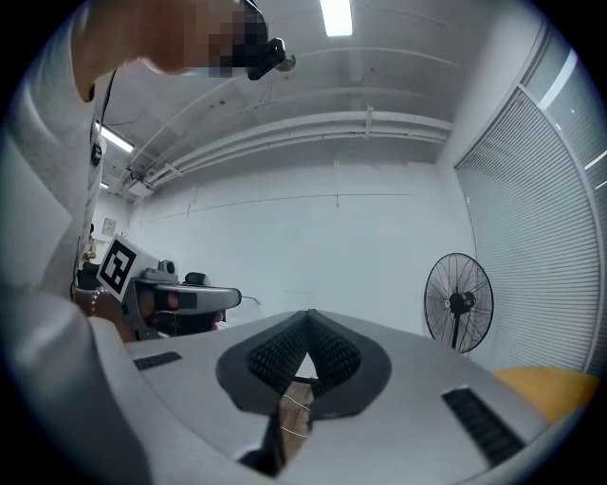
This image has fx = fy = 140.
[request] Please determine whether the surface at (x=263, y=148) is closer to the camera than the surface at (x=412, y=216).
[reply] Nope.
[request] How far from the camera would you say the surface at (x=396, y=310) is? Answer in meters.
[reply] 1.24
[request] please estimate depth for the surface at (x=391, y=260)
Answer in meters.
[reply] 1.36
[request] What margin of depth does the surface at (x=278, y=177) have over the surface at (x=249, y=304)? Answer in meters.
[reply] 0.65
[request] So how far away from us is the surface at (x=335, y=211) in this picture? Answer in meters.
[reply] 1.60
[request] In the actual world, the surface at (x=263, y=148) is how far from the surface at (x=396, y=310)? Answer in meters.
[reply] 2.42
